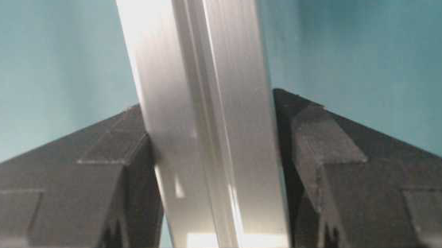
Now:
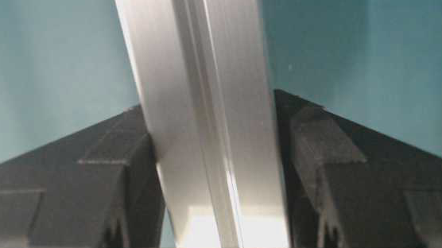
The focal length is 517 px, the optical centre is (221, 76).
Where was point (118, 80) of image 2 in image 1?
hidden
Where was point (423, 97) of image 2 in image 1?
[408, 58]
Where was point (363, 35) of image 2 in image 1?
[356, 2]
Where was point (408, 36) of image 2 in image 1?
[393, 4]
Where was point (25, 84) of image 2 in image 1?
[79, 43]
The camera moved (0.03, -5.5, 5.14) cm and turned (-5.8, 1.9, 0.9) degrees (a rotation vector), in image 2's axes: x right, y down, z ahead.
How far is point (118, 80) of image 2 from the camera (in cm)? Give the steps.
In image 1: hidden, so can't triangulate
Depth by eye: about 25.8 cm
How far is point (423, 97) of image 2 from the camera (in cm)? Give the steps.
In image 1: (408, 58)
Lens distortion: small
Without the rotation = (408, 58) rotated by (5.8, -1.9, -0.9) degrees = (390, 3)
Parallax in y = 3 - 97 = -94 px
Pixels from centre = 3 - 76 = -73 px
Depth = (focal length * move down - pixels from centre * move ahead) / parallax = (517 * (-5.5) - (-73) * 5.14) / (-94) = (-2843.5 - (-375.22)) / (-94) = -2468.28 / (-94) = 26.3 cm
